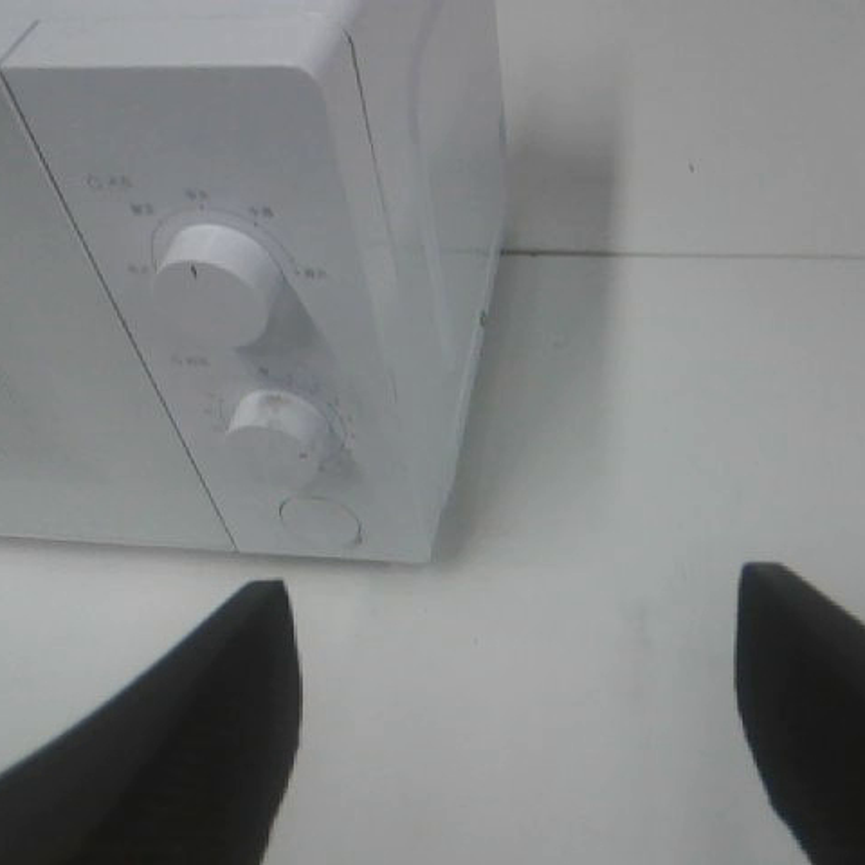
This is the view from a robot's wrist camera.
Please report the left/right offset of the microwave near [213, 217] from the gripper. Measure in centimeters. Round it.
9 left
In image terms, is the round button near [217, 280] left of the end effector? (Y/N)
Y
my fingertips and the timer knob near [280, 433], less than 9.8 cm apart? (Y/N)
N
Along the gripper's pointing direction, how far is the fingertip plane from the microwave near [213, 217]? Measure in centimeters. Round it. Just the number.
18
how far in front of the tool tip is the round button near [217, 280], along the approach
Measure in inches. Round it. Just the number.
7
